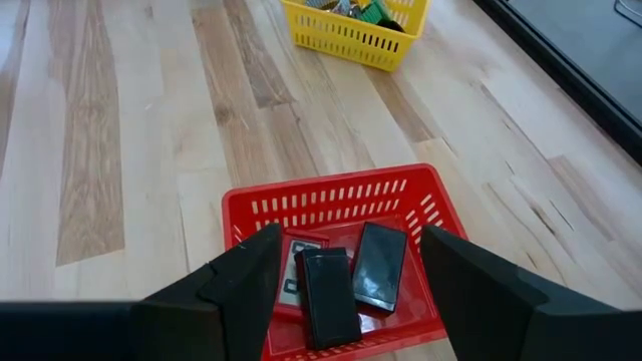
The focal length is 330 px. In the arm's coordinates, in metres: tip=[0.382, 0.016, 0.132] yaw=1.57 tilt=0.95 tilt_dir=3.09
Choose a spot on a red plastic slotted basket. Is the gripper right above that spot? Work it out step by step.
Red plastic slotted basket: pixel (331, 201)
Spot straight below the gripper: (325, 316)
Offset right in the image ≈ 0.004 m
Offset up in the image ≈ 0.081 m
Image right, in the arm's axes = (cos(yaw), sin(yaw)) = (cos(1.57), sin(1.57)) = (0.001, 1.000)
Image up, in the arm's axes = (-sin(yaw), cos(yaw)) = (-1.000, 0.001)
Move = offset right · image right + offset up · image up = 0.004 · (0.001, 1.000) + 0.081 · (-1.000, 0.001) = (-0.081, 0.004) m
Goal = tip + move = (0.382, 0.016) + (-0.081, 0.004) = (0.301, 0.020) m
Length of the move = √((-0.081)² + 0.004²) = 0.081 m
Lined up (within 0.02 m)? 0.081 ≥ 0.02, so no
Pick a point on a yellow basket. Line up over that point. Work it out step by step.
Yellow basket: pixel (350, 36)
Spot straight below the gripper: (325, 316)
Offset right in the image ≈ 0.027 m
Offset up in the image ≈ 0.283 m
Image right, in the arm's axes = (cos(yaw), sin(yaw)) = (cos(1.57), sin(1.57)) = (0.001, 1.000)
Image up, in the arm's axes = (-sin(yaw), cos(yaw)) = (-1.000, 0.001)
Move = offset right · image right + offset up · image up = 0.027 · (0.001, 1.000) + 0.283 · (-1.000, 0.001) = (-0.283, 0.027) m
Goal = tip + move = (0.382, 0.016) + (-0.283, 0.027) = (0.099, 0.043) m
Length of the move = √((-0.283)² + 0.027²) = 0.284 m
Lined up already (within 0.02 m)? 0.284 ≥ 0.02, so no
